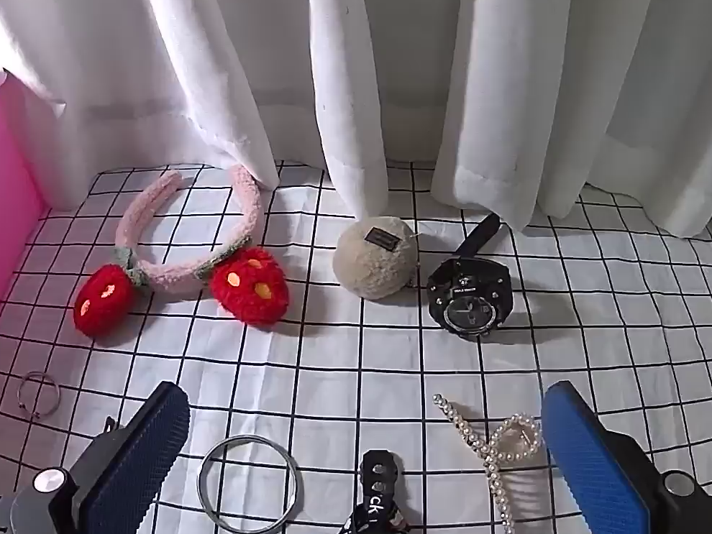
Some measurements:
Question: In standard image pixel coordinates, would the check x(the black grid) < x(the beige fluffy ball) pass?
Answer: no

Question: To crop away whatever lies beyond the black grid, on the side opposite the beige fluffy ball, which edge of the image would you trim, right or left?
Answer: right

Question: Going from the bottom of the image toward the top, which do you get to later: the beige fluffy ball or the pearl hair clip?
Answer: the beige fluffy ball

